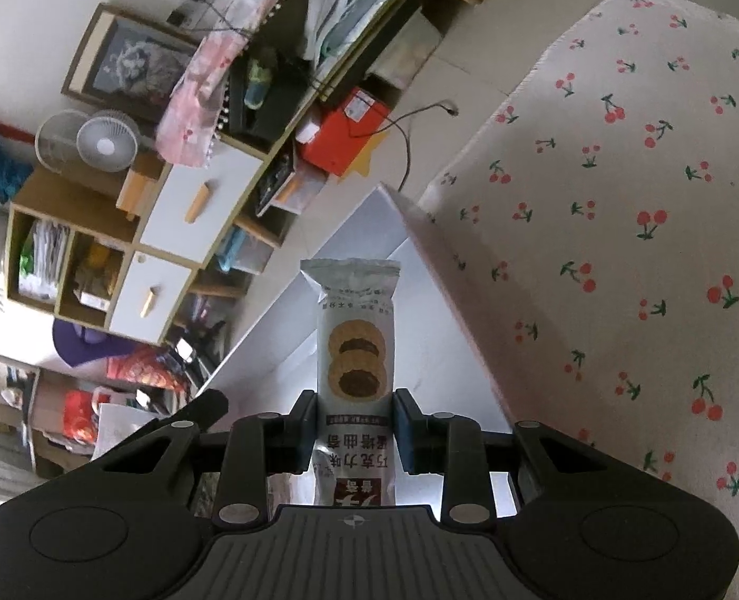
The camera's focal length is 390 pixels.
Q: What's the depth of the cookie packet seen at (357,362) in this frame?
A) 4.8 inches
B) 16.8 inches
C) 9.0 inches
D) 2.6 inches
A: A)
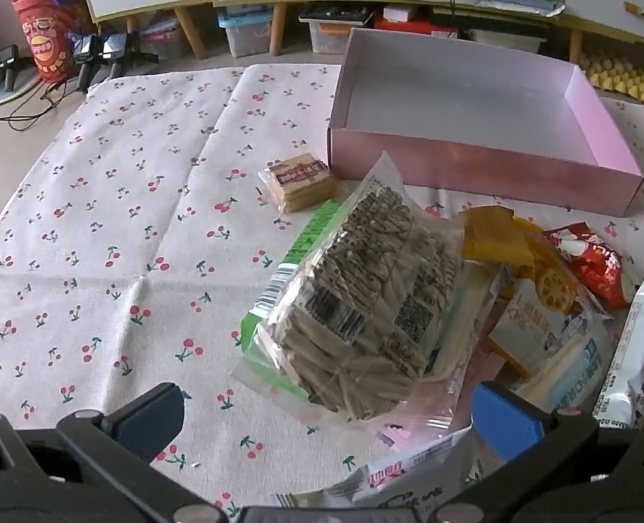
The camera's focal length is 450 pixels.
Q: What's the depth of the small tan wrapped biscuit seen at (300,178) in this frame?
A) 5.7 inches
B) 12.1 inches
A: B)
